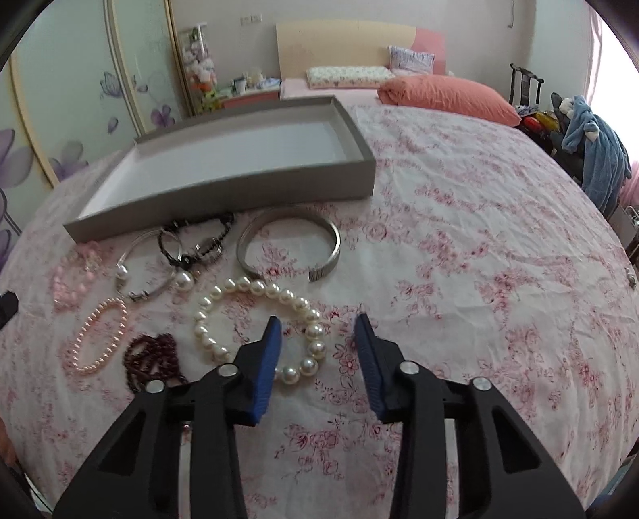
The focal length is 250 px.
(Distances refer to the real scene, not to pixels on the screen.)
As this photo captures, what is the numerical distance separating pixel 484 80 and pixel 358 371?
298.3 centimetres

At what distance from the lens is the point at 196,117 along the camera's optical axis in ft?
0.951

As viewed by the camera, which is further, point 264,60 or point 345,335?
point 264,60

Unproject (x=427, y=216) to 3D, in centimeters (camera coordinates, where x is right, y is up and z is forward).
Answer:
(8.3, 3.3, 17.8)

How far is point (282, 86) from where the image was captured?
5.057 ft

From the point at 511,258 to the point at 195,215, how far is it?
0.253m

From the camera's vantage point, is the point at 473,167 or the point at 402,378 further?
the point at 473,167

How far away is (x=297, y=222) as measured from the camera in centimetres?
18.0

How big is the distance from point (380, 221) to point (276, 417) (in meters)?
0.143

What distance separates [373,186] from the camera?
18.4 cm

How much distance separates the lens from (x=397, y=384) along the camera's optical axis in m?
0.072

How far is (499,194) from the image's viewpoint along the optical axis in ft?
0.650

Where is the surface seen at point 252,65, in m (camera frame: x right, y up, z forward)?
(-0.568, 1.648, 1.588)

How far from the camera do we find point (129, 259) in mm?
166

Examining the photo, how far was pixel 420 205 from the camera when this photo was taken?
0.187 meters

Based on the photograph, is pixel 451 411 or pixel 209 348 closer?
pixel 451 411

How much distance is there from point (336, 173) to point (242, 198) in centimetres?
7.2
